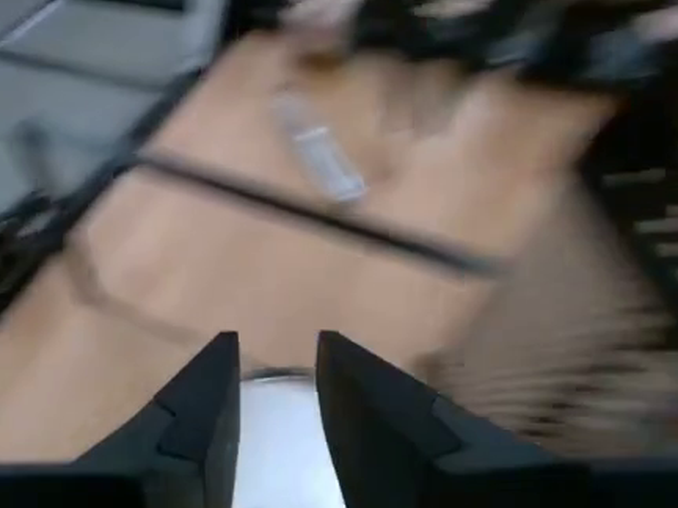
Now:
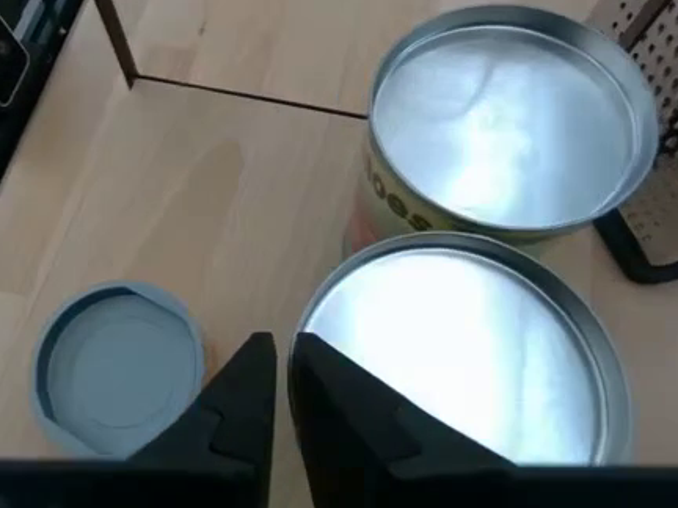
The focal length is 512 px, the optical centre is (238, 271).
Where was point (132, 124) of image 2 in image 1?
[74, 345]
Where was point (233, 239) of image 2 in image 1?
hidden
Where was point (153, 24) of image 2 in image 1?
[133, 249]
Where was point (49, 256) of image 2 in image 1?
out of view
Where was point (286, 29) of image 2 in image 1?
[236, 276]
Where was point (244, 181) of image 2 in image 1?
hidden
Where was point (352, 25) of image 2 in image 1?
[290, 285]
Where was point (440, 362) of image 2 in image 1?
out of view
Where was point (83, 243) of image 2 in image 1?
out of view
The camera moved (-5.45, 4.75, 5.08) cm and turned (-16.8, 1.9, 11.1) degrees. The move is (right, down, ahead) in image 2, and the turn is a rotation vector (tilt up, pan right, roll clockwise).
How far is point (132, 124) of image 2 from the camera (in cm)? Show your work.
Match in image 1: (74, 345)
Lens distortion: small
Corrected for the turn = (74, 345) rotated by (16.8, -1.9, -11.1) degrees = (59, 227)
Shift in y = 227 − 124 = 103 px
Pixels from centre = 227 − 271 = -44 px
Depth = (focal length × move down − pixels from centre × move ahead) ÷ shift = (512 × 4.75 − (-44) × 5.08) ÷ 103 = (2432 − (-223.52)) ÷ 103 = 2655.52 ÷ 103 = 25.8 cm
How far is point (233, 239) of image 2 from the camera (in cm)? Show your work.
Match in image 1: hidden, so can't triangulate
Depth by eye ≈ 22.9 cm
